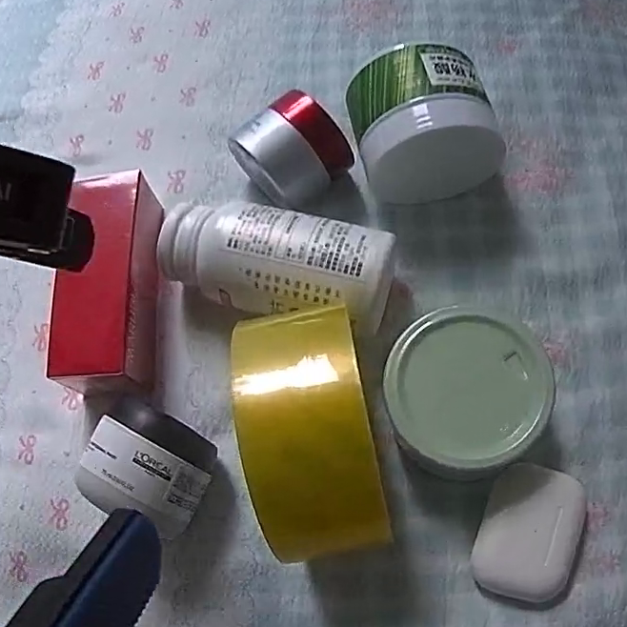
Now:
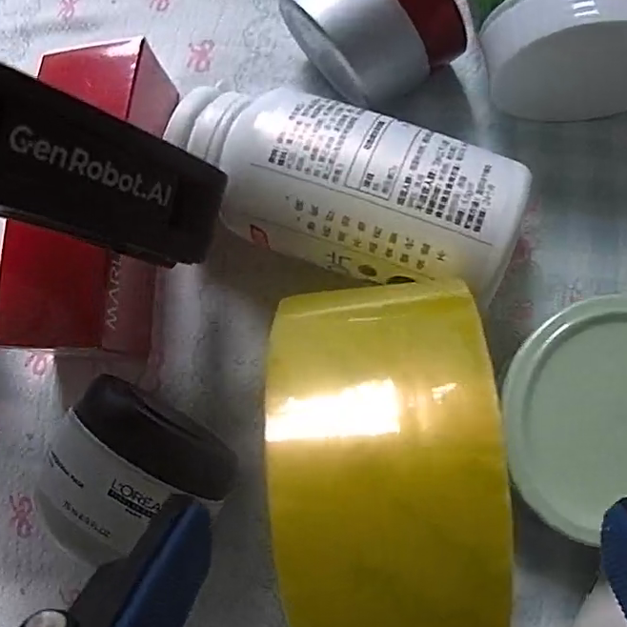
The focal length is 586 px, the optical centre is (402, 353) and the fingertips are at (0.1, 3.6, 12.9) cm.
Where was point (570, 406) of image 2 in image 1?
[430, 380]
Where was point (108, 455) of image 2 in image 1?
[132, 436]
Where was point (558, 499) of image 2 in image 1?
[429, 442]
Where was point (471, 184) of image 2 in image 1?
[352, 247]
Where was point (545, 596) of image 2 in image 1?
[449, 535]
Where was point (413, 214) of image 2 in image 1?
[318, 270]
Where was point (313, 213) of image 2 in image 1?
[257, 277]
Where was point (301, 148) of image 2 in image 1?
[247, 236]
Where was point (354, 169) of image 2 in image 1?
[280, 246]
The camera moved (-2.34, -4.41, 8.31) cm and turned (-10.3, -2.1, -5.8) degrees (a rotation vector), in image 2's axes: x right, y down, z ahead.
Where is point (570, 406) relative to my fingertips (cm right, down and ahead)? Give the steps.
Same point in image 1: (430, 380)
Lens distortion: small
With the camera's turn undone = (430, 380) rotated by (10.3, 2.1, 5.8) degrees = (454, 278)
Parallax in y = 278 - 406 = -128 px
Pixels from centre = 278 - 353 = -75 px
Depth = (focal length * move down - pixels from centre * move ahead) / parallax = (586 * (-4.41) - (-75) * 8.31) / (-128) = (-2584.26 - (-623.25)) / (-128) = -1961.01 / (-128) = 15.3 cm
Right of the camera = (x - centre x) * depth / focal length = (570 - 402) * 15.3 / 586 = 4.4 cm
Down from the camera = (y - centre y) * depth / focal length = (406 - 353) * 15.3 / 586 = 1.4 cm
Offset = (right, down, depth) - fingertips = (4.4, 1.4, 15.3) - (0.1, 3.6, 12.9) = (4.3, -2.2, 2.4) cm
Would closing now pinch that exact spot? no
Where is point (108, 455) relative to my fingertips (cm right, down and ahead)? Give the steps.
Same point in image 1: (132, 436)
Lens distortion: noticeable, but triangulation still works here
With the camera's turn undone = (132, 436) rotated by (10.3, 2.1, 5.8) degrees = (157, 304)
Parallax in y = 304 - 455 = -151 px
Pixels from centre = 304 - 353 = -49 px
Depth = (focal length * move down - pixels from centre * move ahead) / parallax = (586 * (-4.41) - (-49) * 8.31) / (-151) = (-2584.26 - (-407.19)) / (-151) = -2177.07 / (-151) = 14.4 cm
Right of the camera ≈ -8.0 cm
Down from the camera ≈ 2.8 cm
Offset = (right, down, depth) - fingertips = (-8.0, 2.8, 14.4) - (0.1, 3.6, 12.9) = (-8.1, -0.8, 1.5) cm
Would closing now pinch that exact spot? no
